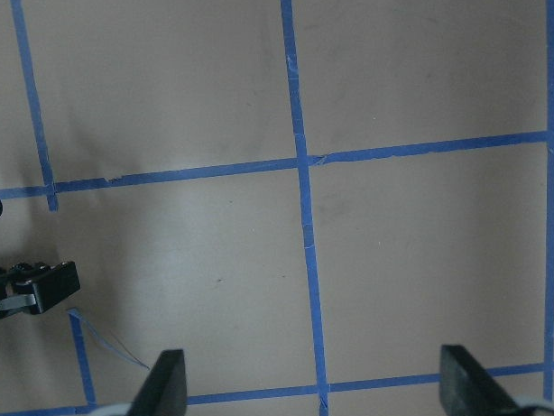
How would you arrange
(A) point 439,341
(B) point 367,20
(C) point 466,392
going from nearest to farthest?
(C) point 466,392 → (B) point 367,20 → (A) point 439,341

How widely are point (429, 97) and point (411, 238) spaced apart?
0.137 metres

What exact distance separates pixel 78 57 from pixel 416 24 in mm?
311

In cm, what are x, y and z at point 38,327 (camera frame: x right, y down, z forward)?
(-24.7, 12.3, 43.4)

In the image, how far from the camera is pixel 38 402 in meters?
0.450

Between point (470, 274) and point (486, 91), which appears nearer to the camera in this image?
point (486, 91)

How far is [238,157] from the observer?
40.2 cm

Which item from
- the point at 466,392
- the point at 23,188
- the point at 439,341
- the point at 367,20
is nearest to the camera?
the point at 466,392

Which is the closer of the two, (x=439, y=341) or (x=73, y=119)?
(x=73, y=119)

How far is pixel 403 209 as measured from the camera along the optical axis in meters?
0.411

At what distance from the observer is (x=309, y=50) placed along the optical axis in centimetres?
38.4

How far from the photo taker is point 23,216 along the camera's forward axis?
0.413 metres

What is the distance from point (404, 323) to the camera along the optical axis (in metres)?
0.433

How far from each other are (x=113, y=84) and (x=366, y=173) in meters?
0.253

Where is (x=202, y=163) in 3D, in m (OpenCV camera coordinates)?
(-0.071, -0.042, 0.403)

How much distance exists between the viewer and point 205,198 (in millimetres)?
410

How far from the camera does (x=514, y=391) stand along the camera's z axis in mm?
446

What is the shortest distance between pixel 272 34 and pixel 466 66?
0.595 ft

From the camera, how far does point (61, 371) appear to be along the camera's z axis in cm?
44.3

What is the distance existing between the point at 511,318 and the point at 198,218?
33.6cm

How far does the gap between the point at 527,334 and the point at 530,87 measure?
0.250 m

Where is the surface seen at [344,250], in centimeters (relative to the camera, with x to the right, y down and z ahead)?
(6.7, 4.2, 41.9)

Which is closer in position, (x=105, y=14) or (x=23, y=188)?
(x=105, y=14)
